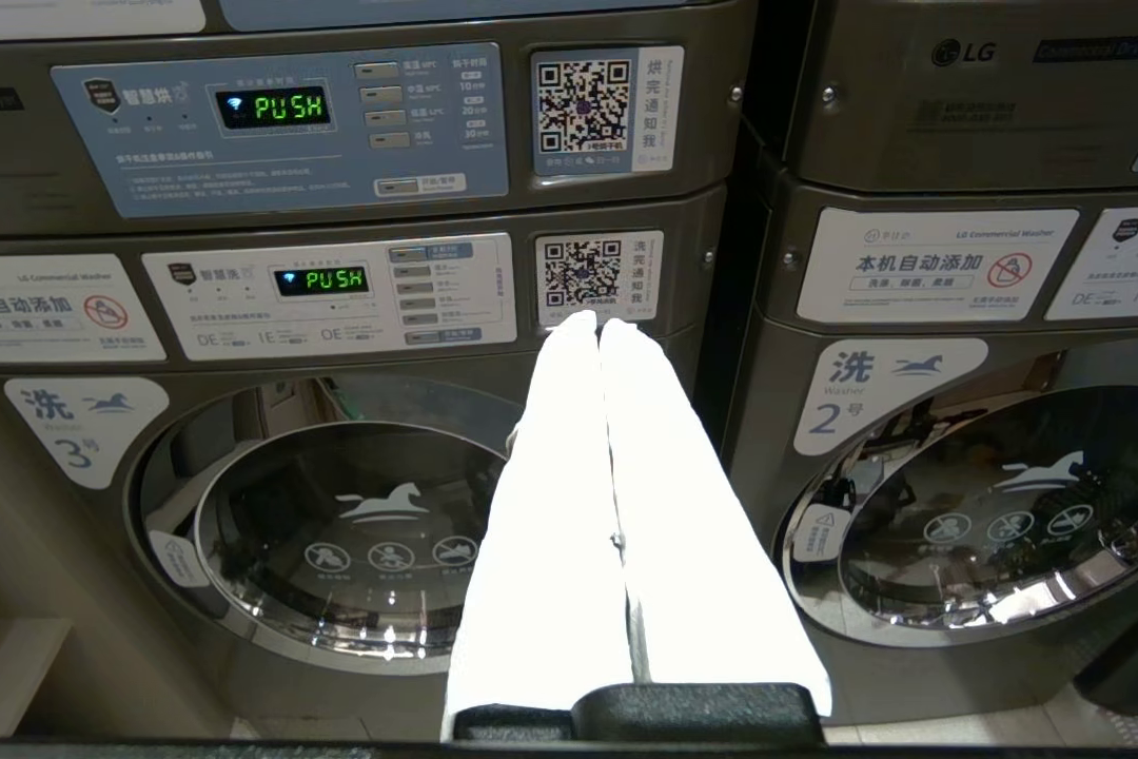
Q1. Need to know the nearer one: the machine at x=967, y=441 or the QR sticker at x=583, y=85.
A1. QR sticker

Q2. How wide must the gripper open to fit around the QR sticker at x=583, y=85 (centimeters)? Just the number.
A2. 6.3

